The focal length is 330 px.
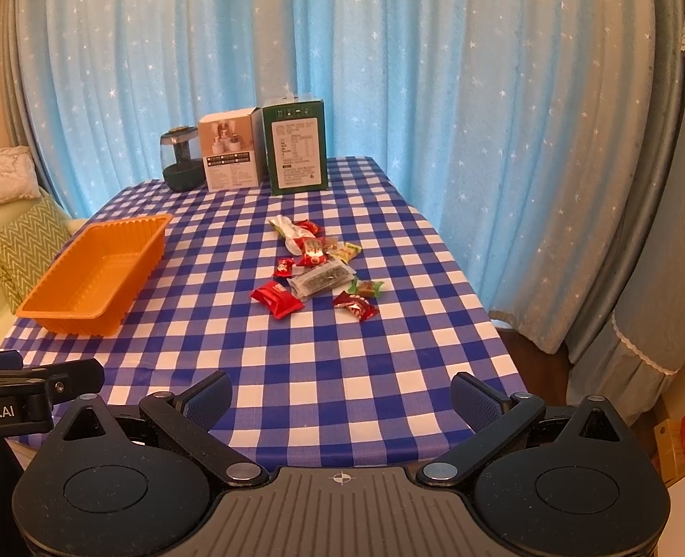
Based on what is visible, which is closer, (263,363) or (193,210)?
(263,363)

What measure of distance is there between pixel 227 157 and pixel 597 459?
0.825 metres

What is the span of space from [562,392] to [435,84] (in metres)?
1.234

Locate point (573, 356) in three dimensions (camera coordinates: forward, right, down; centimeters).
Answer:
(115.6, 98.6, 31.8)

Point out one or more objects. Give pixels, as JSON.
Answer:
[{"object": "empty orange plastic tray", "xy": [51, 313]}]

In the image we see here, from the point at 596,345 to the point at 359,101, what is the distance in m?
1.198

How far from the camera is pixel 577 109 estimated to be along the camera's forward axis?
76.5 centimetres

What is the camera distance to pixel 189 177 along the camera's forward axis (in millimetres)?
778

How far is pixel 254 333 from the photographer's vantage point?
15.53 inches

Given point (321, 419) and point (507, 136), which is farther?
point (507, 136)

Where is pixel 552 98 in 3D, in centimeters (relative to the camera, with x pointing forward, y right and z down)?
(75.8, 62.9, -55.1)

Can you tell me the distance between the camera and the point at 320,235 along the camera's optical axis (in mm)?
579

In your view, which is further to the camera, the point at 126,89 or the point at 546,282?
the point at 546,282

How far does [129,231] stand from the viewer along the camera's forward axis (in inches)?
21.24

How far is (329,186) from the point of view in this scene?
2.473 ft

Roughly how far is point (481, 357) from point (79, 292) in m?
0.643

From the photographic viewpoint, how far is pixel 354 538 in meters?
0.039

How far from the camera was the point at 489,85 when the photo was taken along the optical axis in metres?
0.765
